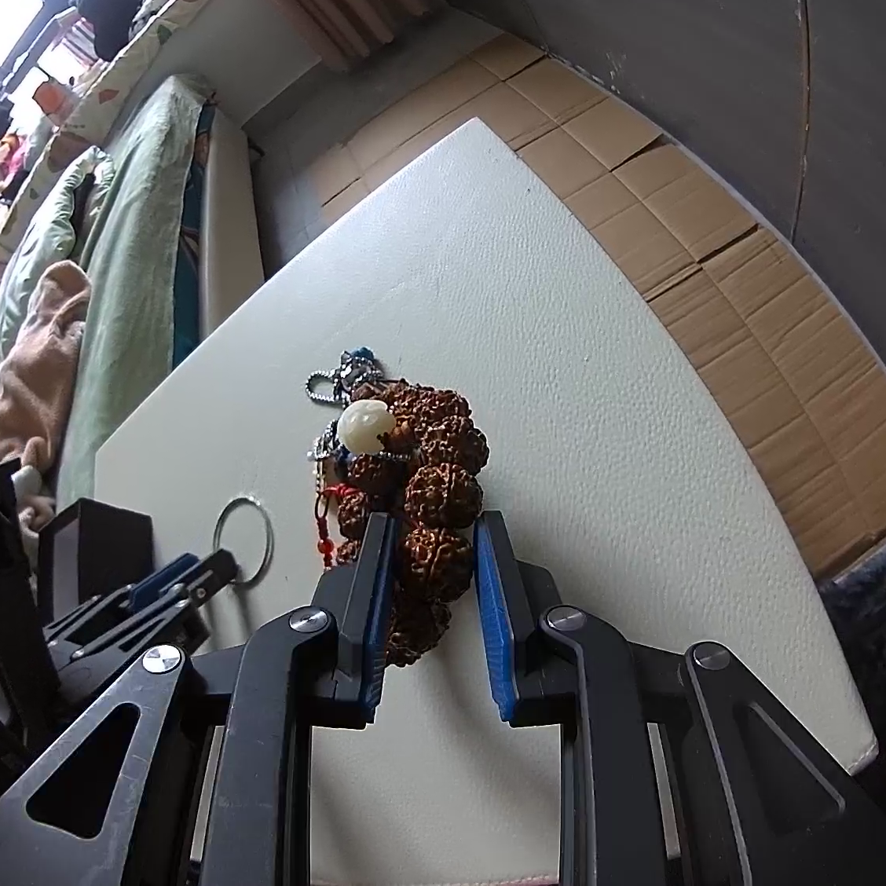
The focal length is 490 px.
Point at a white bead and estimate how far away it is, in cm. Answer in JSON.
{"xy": [360, 426], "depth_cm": 14.2}
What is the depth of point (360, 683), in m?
0.069
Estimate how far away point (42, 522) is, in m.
0.394
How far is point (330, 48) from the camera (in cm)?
118.4
